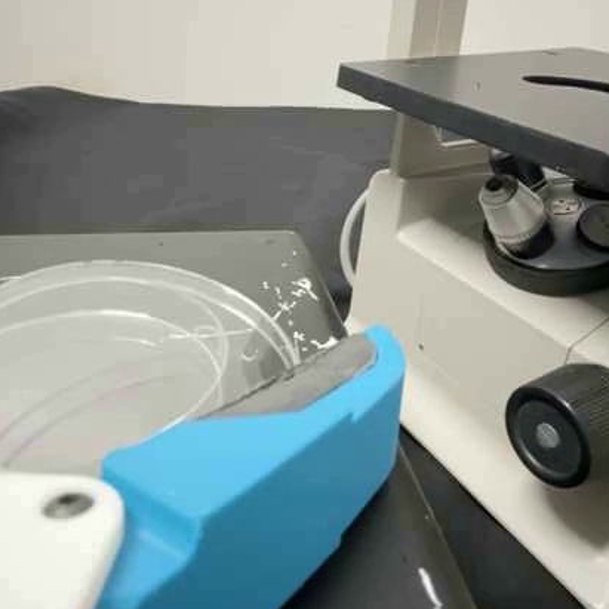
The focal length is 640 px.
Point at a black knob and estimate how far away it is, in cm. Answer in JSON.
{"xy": [577, 426], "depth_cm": 23.6}
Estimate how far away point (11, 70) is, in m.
1.028
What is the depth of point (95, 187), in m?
0.673
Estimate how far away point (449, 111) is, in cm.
26.1
